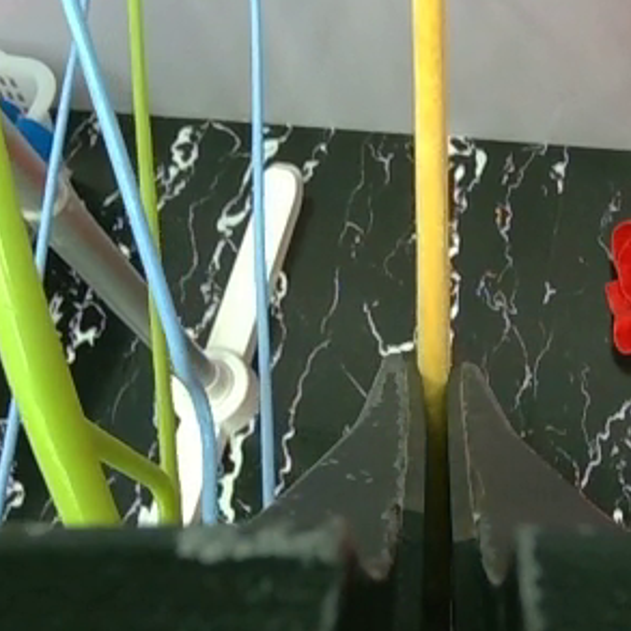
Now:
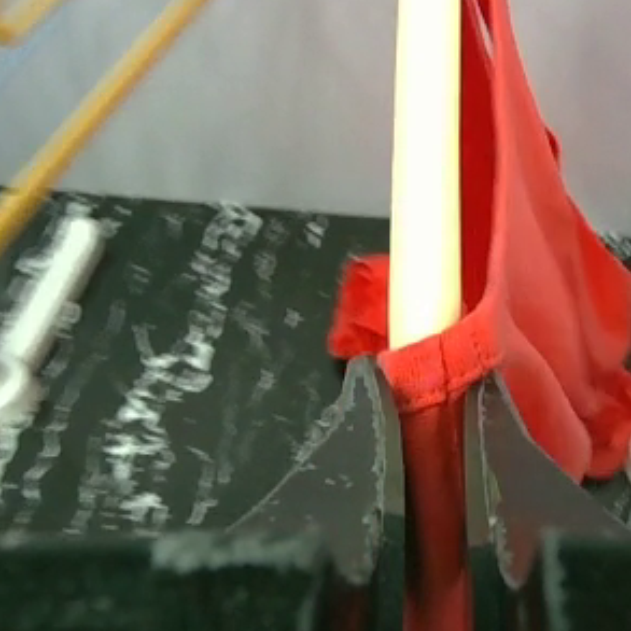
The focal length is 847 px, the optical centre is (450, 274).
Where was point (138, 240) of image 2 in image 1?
[346, 187]
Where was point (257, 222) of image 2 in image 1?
[481, 159]
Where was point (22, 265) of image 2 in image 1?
[222, 225]
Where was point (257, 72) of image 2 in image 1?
out of view
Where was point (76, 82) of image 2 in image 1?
[266, 3]
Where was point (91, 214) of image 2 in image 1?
[282, 153]
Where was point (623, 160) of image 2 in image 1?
out of view
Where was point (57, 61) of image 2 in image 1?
out of view
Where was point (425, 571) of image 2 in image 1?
on the gripper
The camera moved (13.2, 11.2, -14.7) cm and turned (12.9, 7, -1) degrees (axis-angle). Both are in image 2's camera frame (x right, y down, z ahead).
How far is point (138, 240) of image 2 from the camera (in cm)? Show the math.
In image 1: (346, 187)
Lens distortion: small
Without the rotation = (346, 187) rotated by (-12.9, -7, 1) degrees = (238, 376)
Parallax in y = 376 - 240 = 136 px
Pixels from centre = 376 - 274 = 102 px
Depth = (focal length * move down - pixels from centre * move ahead) / parallax = (847 * 11.2 - 102 * (-14.7)) / 136 = (9486.4 - (-1499.4)) / 136 = 10985.8 / 136 = 80.8 cm
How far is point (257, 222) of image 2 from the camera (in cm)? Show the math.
In image 1: (481, 159)
Lens distortion: small
Without the rotation = (481, 159) rotated by (-12.9, -7, 1) degrees = (377, 350)
Parallax in y = 350 - 222 = 128 px
Pixels from centre = 350 - 274 = 76 px
Depth = (focal length * move down - pixels from centre * move ahead) / parallax = (847 * 11.2 - 76 * (-14.7)) / 128 = (9486.4 - (-1117.2)) / 128 = 10603.6 / 128 = 82.8 cm
